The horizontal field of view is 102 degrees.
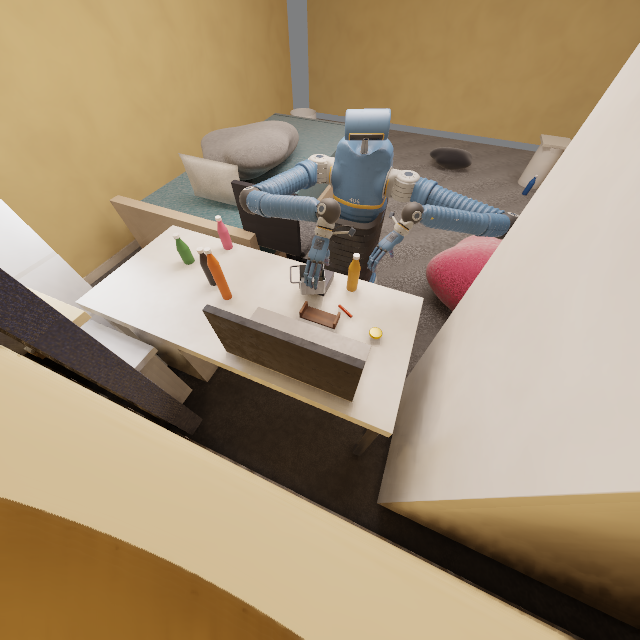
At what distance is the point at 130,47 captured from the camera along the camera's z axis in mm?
2109

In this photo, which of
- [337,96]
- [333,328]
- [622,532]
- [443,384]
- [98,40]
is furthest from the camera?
[337,96]

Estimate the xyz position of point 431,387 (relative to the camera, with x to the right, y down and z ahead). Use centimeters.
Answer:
(48.8, 29.5, 112.2)

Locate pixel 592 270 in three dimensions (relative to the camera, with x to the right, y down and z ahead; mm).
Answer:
(450, -82, 423)

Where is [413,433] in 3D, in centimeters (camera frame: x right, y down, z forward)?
(42.3, 51.4, 116.1)

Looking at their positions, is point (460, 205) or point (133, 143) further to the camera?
point (133, 143)

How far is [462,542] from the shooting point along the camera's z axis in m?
1.25

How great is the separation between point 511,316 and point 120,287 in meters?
1.67

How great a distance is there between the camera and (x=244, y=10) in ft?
9.84

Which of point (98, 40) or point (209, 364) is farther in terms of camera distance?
point (98, 40)

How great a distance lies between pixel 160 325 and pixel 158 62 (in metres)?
2.73

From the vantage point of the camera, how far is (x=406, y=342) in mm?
1149

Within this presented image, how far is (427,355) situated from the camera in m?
1.41

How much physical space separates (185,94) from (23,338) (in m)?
3.19

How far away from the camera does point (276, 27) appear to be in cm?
355.5

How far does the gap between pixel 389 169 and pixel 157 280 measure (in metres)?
1.34

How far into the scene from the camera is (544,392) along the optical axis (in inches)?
17.27

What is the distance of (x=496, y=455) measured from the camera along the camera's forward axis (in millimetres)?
511

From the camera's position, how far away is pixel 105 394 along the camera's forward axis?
1.77m

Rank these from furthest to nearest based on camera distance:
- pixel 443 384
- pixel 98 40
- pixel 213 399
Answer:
pixel 98 40
pixel 213 399
pixel 443 384

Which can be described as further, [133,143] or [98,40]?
[133,143]

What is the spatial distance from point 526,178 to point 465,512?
4334 mm

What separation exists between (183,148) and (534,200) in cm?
336.1
